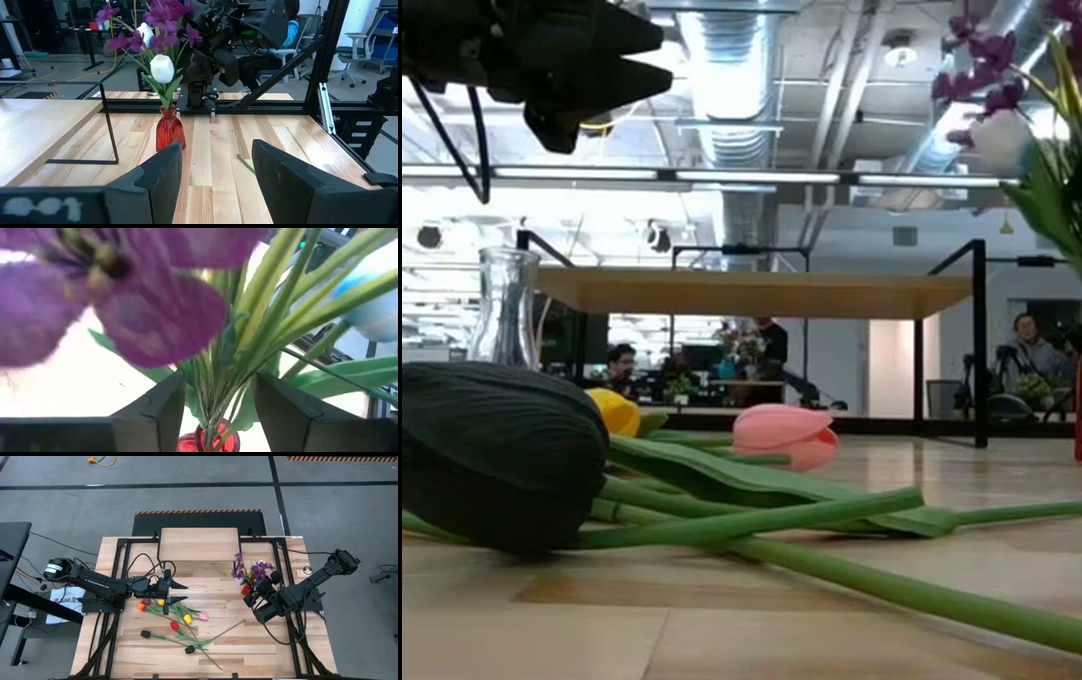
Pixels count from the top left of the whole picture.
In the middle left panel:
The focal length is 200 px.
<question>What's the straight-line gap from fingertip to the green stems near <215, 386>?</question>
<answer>The gap is 0.7 cm.</answer>
